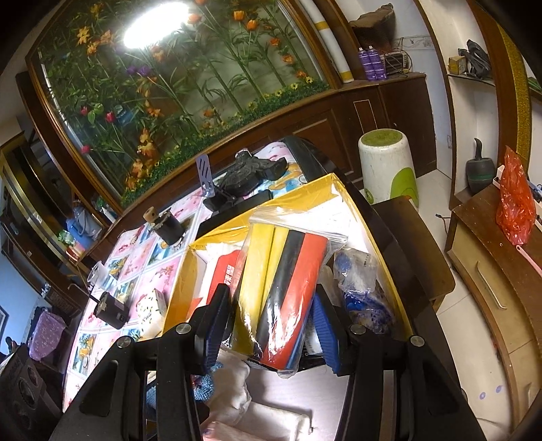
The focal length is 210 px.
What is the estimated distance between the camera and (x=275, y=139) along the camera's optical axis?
117.4 cm

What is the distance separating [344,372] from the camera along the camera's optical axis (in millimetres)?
61

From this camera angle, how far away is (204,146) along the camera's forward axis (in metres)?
1.22

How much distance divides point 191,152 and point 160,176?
0.29 m

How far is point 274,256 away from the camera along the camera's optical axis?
4.55 inches

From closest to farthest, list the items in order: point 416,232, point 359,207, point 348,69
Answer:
point 359,207
point 416,232
point 348,69

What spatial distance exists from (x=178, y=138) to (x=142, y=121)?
294 millimetres

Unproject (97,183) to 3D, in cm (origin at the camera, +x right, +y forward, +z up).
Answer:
(-136.5, 120.7, 41.0)

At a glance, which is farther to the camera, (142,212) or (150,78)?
(142,212)

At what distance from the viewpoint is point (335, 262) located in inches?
5.55

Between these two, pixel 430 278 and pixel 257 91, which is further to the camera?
pixel 257 91

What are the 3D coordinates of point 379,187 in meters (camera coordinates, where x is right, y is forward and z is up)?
(0.582, 0.949, 0.243)

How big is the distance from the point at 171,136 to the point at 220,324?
142.9 cm

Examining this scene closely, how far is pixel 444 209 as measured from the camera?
0.94m

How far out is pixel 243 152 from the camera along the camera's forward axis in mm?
541

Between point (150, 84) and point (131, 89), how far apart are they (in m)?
0.14

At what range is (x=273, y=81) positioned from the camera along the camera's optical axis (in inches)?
40.74
